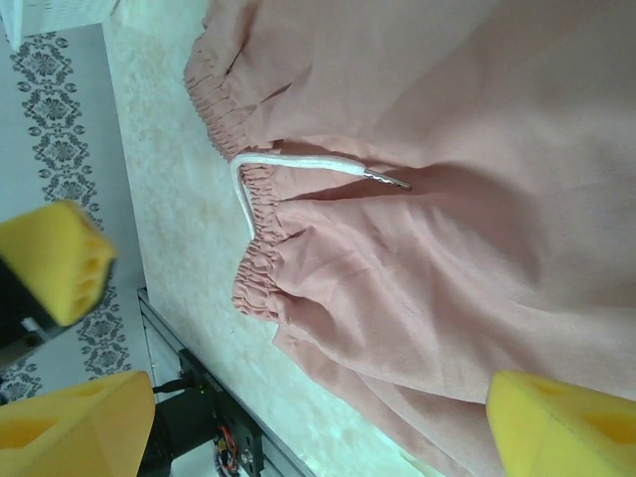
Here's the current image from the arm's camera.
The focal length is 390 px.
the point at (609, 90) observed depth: 10.8 centimetres
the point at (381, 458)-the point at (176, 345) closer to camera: the point at (381, 458)
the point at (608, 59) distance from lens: 10.8 centimetres
